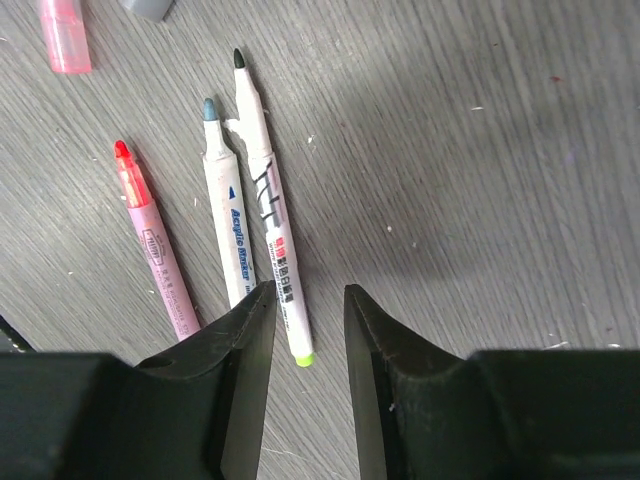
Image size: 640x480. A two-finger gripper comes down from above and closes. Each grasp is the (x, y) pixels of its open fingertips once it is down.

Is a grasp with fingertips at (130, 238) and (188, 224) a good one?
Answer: Yes

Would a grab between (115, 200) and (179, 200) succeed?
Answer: Yes

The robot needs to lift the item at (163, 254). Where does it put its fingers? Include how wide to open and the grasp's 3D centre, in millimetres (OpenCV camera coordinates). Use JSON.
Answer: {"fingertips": [[132, 245], [195, 242]], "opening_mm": 32, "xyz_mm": [-66, 0, 172]}

